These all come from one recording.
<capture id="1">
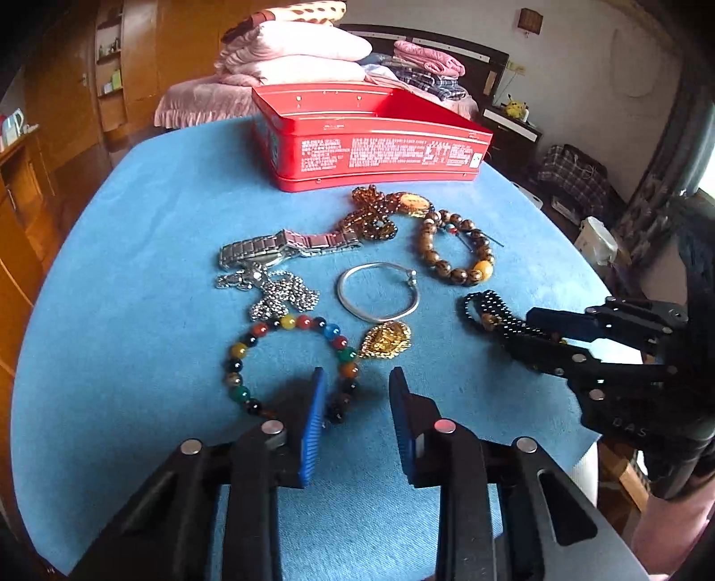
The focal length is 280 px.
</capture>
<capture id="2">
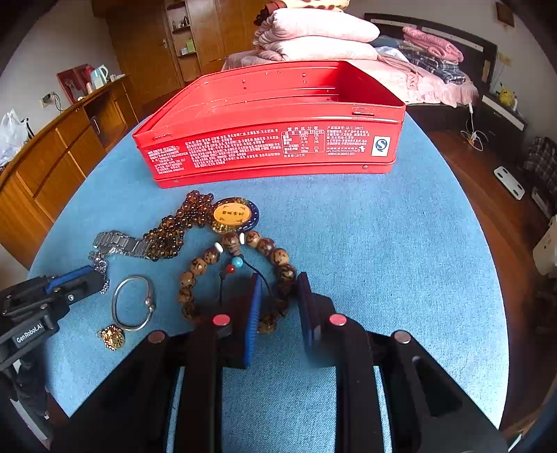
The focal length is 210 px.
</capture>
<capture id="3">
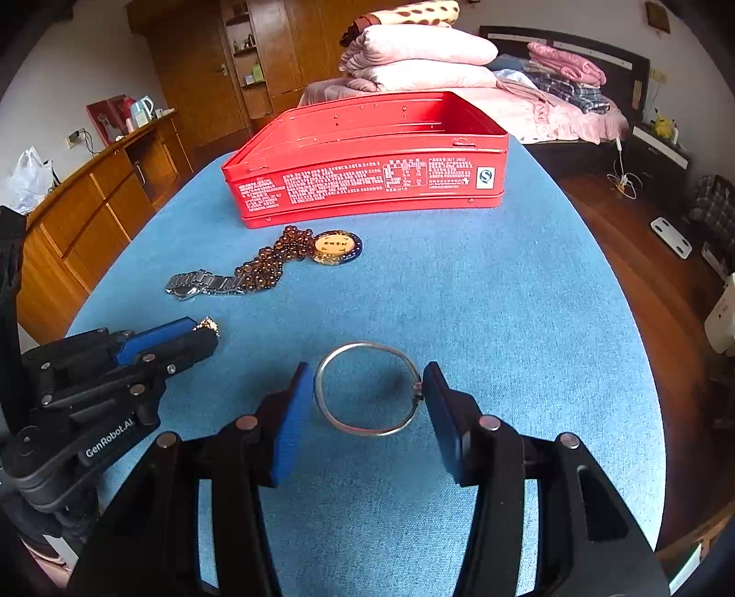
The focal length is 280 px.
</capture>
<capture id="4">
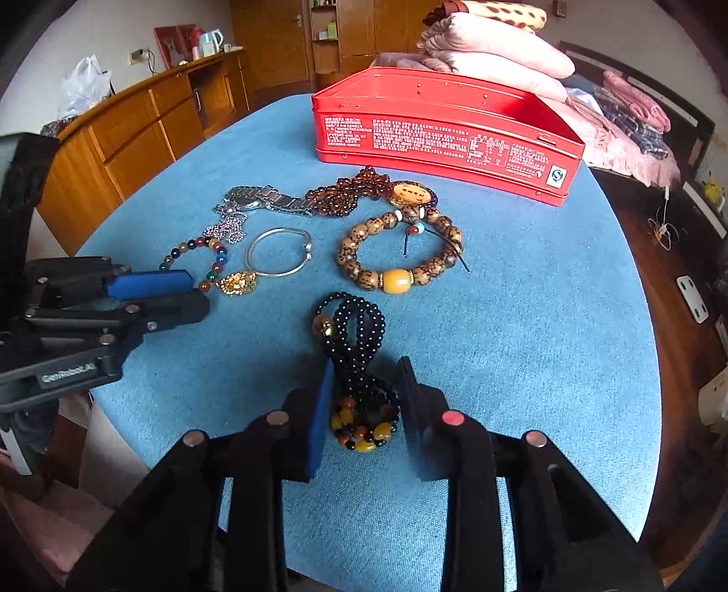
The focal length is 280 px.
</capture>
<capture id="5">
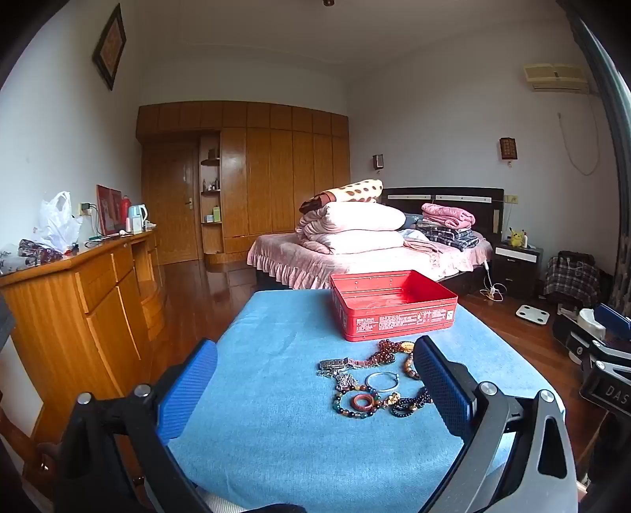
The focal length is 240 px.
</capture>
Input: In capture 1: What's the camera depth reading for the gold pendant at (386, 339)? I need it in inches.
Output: 5.5
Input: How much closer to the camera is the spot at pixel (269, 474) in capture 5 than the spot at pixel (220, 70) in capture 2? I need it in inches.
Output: 91.0
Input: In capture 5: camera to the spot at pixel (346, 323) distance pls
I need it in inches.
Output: 17.5
